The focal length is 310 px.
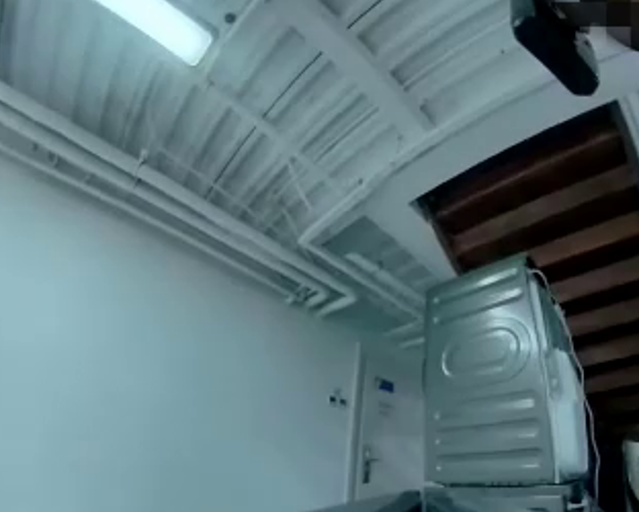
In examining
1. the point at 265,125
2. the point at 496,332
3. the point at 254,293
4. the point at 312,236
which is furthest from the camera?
the point at 254,293

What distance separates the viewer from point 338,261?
2219mm

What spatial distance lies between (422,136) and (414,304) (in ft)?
4.74

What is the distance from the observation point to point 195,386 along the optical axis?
1.89 metres

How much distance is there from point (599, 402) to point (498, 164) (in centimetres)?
193.9

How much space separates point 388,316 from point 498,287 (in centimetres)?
218.9

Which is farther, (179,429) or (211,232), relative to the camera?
(211,232)

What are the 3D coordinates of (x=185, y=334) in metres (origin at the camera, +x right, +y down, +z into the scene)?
(-0.879, 0.463, 2.008)

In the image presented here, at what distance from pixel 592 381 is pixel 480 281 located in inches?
60.61

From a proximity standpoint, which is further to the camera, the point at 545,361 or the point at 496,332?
the point at 496,332

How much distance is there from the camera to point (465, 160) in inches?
57.59

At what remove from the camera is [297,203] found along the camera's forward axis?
225.4 centimetres

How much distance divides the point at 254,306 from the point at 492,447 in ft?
6.45

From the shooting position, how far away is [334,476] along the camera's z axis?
2019mm

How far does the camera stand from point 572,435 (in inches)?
22.22

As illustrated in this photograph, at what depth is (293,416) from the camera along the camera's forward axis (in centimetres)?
211.6

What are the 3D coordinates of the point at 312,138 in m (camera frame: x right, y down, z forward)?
(-0.059, -0.671, 1.854)

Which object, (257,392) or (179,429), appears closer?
(179,429)

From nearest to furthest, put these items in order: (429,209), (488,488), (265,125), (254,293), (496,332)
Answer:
(488,488)
(496,332)
(265,125)
(429,209)
(254,293)

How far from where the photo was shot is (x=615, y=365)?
1.37 metres

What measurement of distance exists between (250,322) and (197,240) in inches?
26.43

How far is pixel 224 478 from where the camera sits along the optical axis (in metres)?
1.67

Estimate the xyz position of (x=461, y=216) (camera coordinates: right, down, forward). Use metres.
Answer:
(0.825, -0.273, 1.759)
